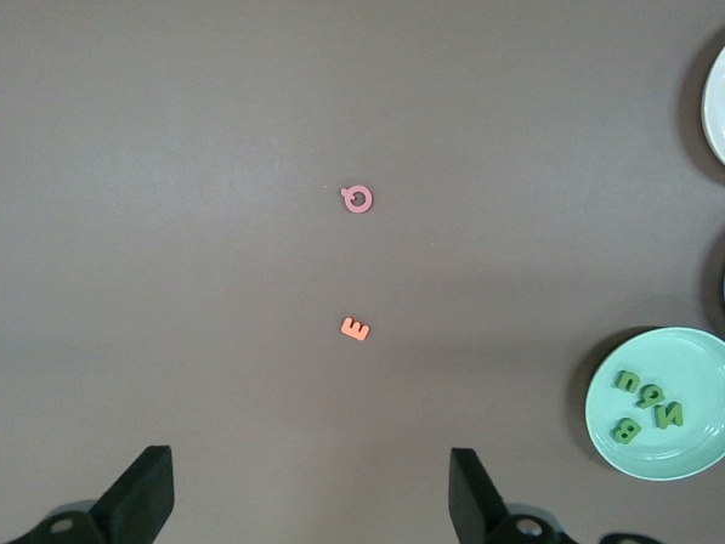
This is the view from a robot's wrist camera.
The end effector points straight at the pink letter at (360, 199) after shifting three centimetres to the right and fourteen centimetres up.
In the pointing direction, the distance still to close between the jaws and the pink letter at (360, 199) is forty-two centimetres.
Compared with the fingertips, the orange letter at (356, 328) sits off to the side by three centimetres to the right.
